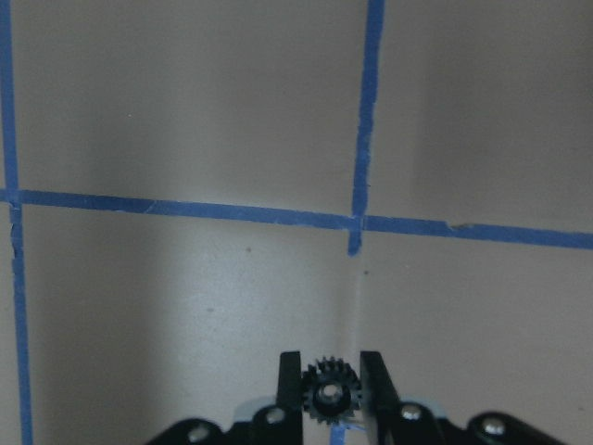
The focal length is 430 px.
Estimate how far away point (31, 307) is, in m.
0.318
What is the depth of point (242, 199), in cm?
28.4
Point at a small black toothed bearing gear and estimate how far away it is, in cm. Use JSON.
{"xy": [332, 393], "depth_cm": 15.2}
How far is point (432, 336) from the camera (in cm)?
28.2
